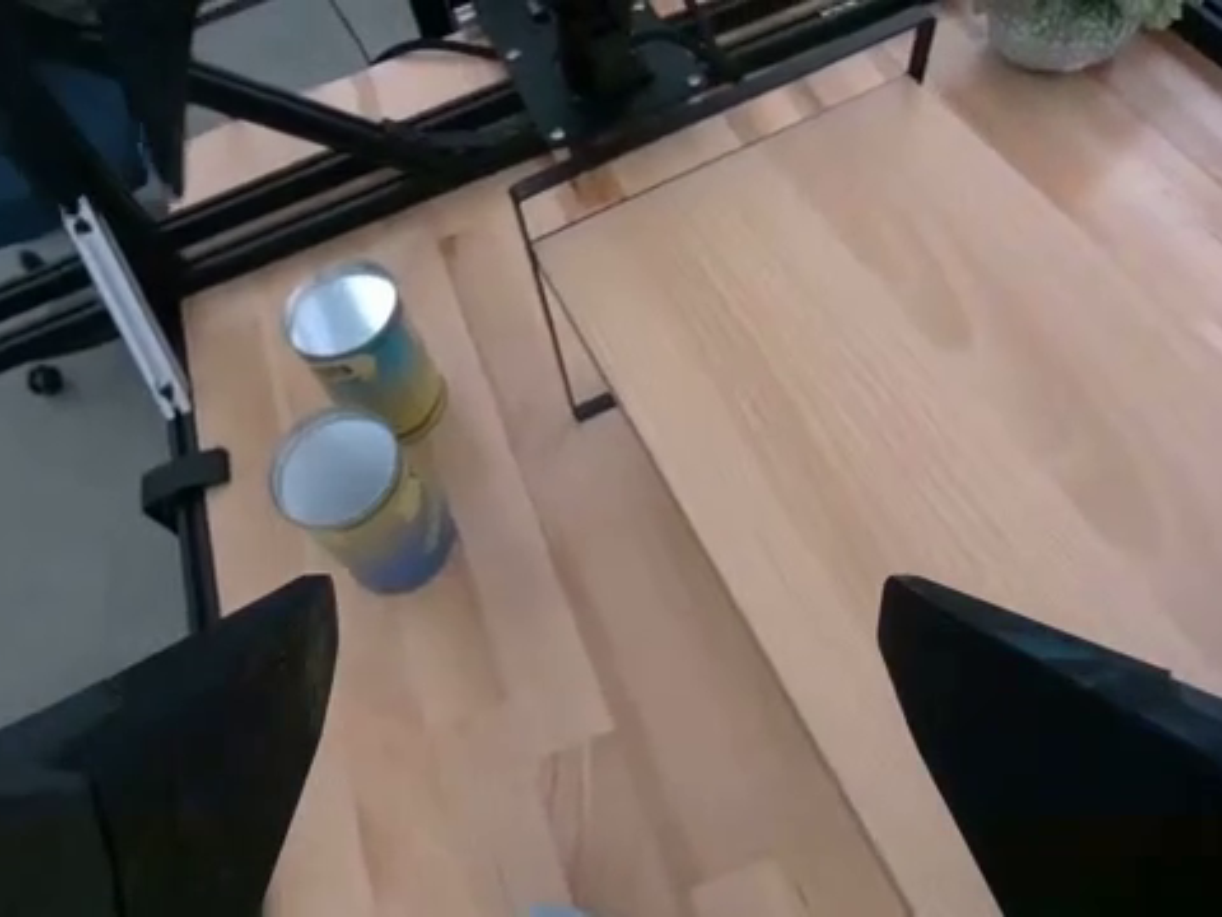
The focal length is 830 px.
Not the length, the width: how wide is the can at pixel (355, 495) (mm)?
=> About 57 millimeters.
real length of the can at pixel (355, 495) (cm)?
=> It measures roughly 11.0 centimeters.
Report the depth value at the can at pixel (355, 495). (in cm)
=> Looks like 39.5 centimeters.
